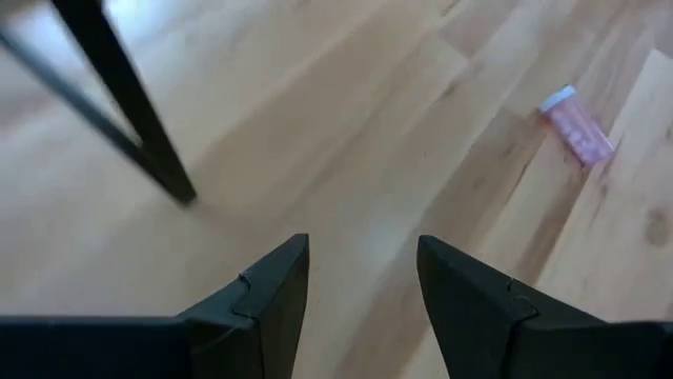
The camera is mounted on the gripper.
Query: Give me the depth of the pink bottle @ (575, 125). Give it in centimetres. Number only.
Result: 27.0
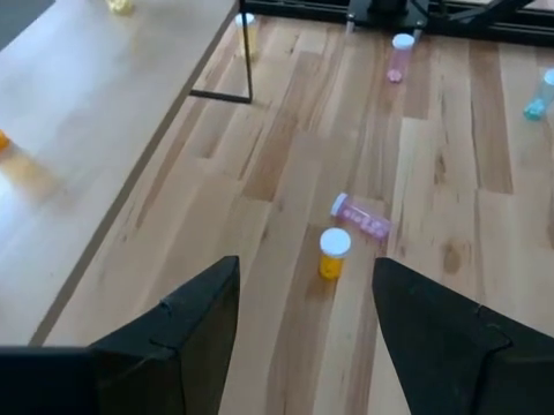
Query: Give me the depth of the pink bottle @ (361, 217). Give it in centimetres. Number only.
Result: 40.6
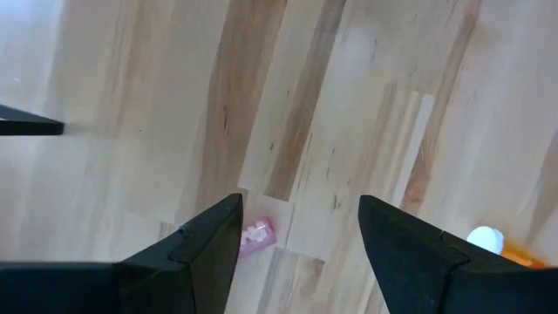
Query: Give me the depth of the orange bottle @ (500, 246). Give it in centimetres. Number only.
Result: 22.0
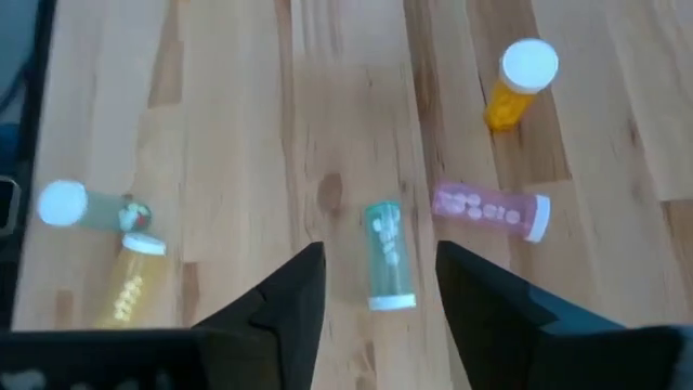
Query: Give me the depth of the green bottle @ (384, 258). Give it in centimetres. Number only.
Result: 21.8
